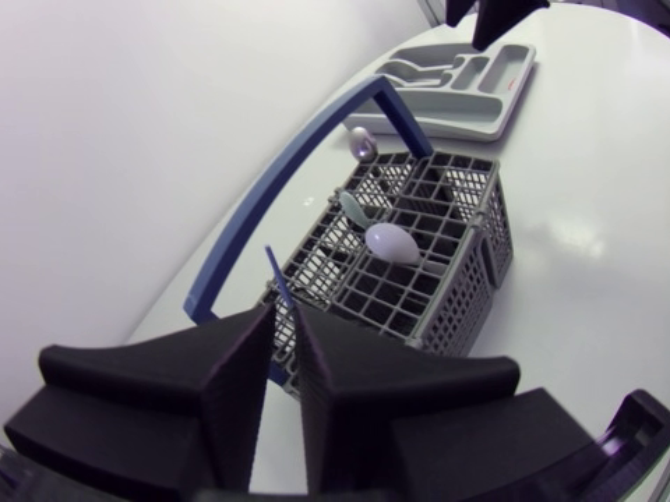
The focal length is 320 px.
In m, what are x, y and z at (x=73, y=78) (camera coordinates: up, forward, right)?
(0.360, 0.420, -0.542)

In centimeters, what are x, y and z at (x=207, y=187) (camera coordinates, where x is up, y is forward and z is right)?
(14.9, 69.6, -30.1)

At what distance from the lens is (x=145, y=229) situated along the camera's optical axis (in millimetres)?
624

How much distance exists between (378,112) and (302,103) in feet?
0.971

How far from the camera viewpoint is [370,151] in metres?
0.300

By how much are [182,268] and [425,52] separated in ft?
2.513

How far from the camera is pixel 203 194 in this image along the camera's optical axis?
0.694 meters

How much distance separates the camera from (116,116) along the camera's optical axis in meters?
0.514

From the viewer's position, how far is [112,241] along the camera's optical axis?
578 millimetres

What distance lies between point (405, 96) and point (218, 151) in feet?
1.465

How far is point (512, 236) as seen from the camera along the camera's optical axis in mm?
302

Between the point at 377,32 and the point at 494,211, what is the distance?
0.990m

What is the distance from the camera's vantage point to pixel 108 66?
0.464 meters

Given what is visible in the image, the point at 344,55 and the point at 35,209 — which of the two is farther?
the point at 344,55

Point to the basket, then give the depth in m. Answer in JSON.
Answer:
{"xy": [433, 279], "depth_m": 0.196}

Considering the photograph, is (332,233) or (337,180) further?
(337,180)

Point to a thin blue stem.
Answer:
[278, 272]

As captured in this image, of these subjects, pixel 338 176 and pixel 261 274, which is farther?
pixel 338 176

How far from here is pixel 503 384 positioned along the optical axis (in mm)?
43
